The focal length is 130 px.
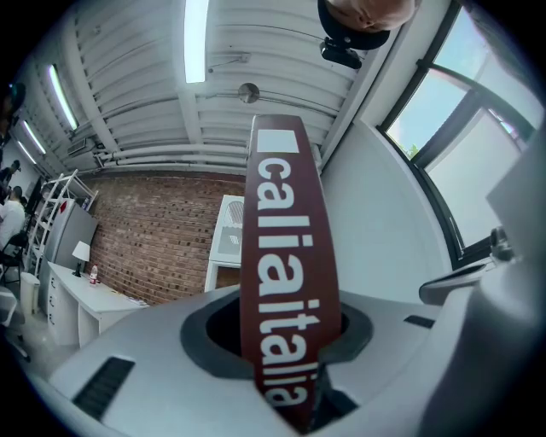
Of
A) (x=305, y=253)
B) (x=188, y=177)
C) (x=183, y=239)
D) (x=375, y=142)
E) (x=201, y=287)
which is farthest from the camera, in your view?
(x=188, y=177)

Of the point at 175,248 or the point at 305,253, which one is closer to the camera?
the point at 305,253

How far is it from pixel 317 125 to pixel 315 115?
144 millimetres

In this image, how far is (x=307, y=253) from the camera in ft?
0.21

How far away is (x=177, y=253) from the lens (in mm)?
1201

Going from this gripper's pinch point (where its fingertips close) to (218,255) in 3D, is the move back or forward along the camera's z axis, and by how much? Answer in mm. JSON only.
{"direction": "forward", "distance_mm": 874}

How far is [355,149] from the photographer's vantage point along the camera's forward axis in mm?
1196

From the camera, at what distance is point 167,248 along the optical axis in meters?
1.20

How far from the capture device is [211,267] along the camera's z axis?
3.071 ft

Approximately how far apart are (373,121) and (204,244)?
7.682 feet

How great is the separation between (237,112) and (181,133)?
97.5 cm

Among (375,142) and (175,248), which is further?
(175,248)

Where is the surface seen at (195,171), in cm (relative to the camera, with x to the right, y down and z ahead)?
(-120.0, -72.5, 175.2)

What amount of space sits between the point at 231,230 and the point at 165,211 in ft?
3.58

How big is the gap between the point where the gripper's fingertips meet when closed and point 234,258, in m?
0.98

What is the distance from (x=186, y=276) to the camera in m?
1.12

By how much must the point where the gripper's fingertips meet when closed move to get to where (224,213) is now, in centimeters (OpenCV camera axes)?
(-46.5, -10.0, 105.6)

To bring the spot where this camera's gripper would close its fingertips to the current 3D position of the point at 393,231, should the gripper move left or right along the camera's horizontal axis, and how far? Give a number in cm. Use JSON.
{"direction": "right", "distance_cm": 90.4}

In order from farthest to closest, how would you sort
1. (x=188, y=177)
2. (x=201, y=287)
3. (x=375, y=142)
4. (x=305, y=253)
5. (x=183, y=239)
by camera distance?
(x=188, y=177) → (x=183, y=239) → (x=201, y=287) → (x=375, y=142) → (x=305, y=253)

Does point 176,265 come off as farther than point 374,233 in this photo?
Yes

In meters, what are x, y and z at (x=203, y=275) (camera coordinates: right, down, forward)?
(-0.717, 0.580, 1.164)

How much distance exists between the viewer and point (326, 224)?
0.229 ft

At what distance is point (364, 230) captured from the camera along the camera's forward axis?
1.06m

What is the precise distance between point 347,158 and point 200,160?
6.202ft

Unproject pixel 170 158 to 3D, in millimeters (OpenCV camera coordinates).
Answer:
(-1482, -870, 1457)

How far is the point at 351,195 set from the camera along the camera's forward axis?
1.27 meters

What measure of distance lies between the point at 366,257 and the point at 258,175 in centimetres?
131.3
